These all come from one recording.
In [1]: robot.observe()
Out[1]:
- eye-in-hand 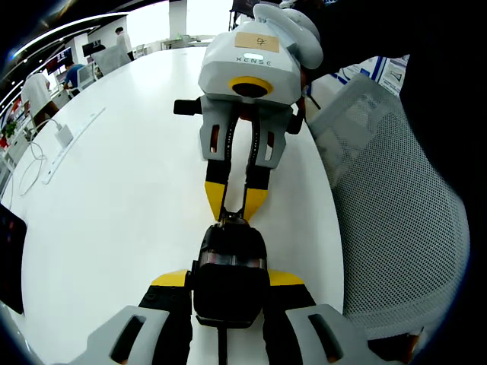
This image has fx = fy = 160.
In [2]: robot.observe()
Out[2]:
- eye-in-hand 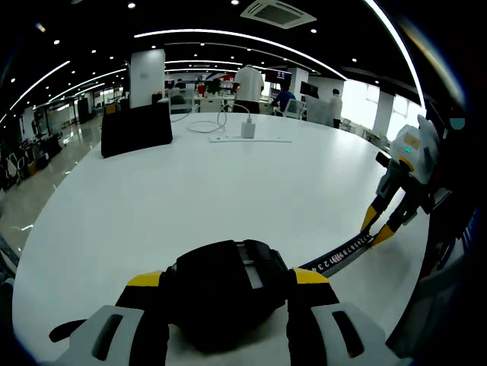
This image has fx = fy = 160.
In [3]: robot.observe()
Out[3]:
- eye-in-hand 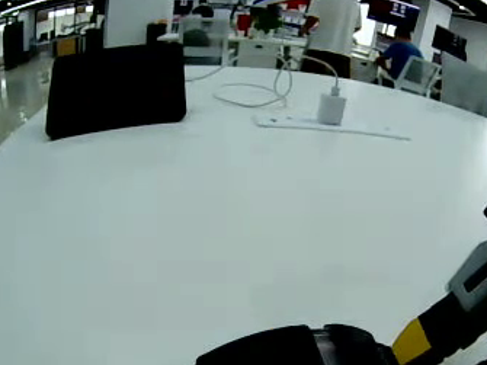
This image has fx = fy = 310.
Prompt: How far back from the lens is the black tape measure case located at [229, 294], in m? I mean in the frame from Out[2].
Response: The range from the camera to the black tape measure case located at [229, 294] is 0.063 m.

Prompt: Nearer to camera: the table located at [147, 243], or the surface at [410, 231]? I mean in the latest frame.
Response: Between the table located at [147, 243] and the surface at [410, 231], the one that comes first in depth is the table located at [147, 243].

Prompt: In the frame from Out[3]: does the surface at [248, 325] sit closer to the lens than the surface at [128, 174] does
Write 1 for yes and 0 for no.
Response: 1

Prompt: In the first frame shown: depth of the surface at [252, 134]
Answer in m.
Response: Looking through the camera, the surface at [252, 134] is about 0.159 m away.

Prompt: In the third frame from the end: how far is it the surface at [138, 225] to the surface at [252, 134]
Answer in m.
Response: Straight-line distance, the surface at [138, 225] to the surface at [252, 134]: 0.170 m.

